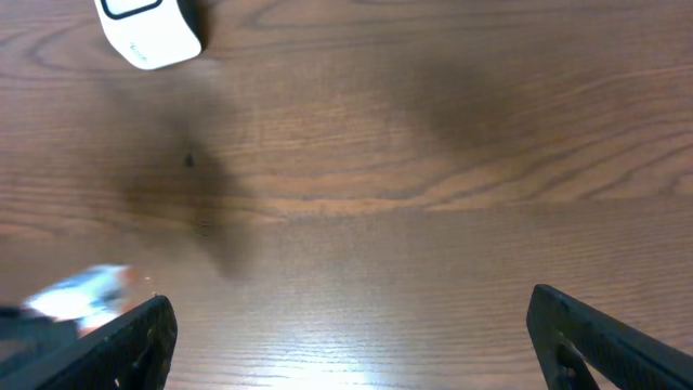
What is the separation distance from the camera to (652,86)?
33.9 cm

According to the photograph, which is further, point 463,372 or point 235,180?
point 235,180

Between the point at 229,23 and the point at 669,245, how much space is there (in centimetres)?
51.4

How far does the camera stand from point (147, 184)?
402mm

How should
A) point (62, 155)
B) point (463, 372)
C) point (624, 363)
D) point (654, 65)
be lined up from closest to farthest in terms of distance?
point (624, 363) → point (463, 372) → point (654, 65) → point (62, 155)

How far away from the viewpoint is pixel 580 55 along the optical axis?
1.165 ft

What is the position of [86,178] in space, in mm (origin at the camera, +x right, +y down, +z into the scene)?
(-308, -18, 416)

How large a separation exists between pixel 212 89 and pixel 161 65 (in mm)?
73

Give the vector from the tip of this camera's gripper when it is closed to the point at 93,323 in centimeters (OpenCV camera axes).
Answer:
(-15.3, 4.5, 11.9)

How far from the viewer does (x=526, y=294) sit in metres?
0.320

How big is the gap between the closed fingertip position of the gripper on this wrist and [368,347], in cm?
26.2

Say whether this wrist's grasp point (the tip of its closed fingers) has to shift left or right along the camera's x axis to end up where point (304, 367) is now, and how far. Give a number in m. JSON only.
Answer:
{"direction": "left", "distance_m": 0.037}

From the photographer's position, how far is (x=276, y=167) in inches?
15.01

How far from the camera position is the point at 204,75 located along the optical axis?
1.373 ft

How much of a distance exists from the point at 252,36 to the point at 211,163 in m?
0.161

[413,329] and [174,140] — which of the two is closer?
[413,329]

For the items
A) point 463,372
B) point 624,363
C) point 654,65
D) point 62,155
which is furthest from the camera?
point 62,155

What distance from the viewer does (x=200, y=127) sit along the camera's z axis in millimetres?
405

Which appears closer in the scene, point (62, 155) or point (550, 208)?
point (550, 208)

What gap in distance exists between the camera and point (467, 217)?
34.1cm

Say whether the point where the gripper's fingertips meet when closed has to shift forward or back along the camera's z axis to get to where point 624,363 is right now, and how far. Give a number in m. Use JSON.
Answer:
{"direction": "back", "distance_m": 0.031}

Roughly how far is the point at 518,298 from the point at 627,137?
188 millimetres

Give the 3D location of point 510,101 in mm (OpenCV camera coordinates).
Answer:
(171, -94, 357)

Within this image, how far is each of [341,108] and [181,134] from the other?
0.190 metres

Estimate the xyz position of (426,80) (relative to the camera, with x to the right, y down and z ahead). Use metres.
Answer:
(0.088, -0.121, 0.375)

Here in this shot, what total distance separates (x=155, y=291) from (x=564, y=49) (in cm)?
50.0

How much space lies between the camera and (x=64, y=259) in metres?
0.400
